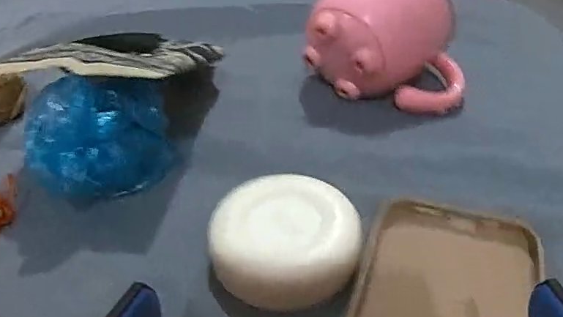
Input: Real dimensions only: which is smaller, the pink pig mug or the white round disc?
Output: The white round disc
Input: Imagine someone sliding the white round disc over to the pink pig mug. Right or left, in the image?
Output: Right
Input: Considering only the vertical axis of the image, is the pink pig mug down or up from the white round disc?
Output: Up
